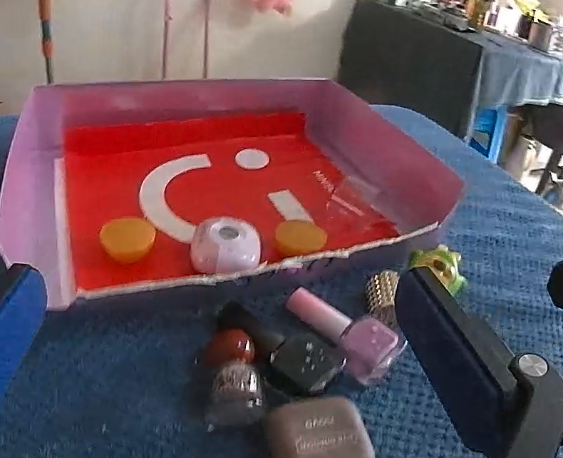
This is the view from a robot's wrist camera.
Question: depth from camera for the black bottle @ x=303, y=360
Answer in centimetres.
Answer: 23.1

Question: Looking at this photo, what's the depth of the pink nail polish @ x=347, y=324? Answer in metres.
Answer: 0.260

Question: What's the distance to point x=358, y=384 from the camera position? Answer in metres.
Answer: 0.245

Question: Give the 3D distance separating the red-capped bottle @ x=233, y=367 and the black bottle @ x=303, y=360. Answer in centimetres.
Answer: 3.9

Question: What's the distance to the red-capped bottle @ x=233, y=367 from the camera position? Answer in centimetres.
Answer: 21.6

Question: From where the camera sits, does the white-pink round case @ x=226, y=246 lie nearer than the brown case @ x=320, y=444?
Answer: No

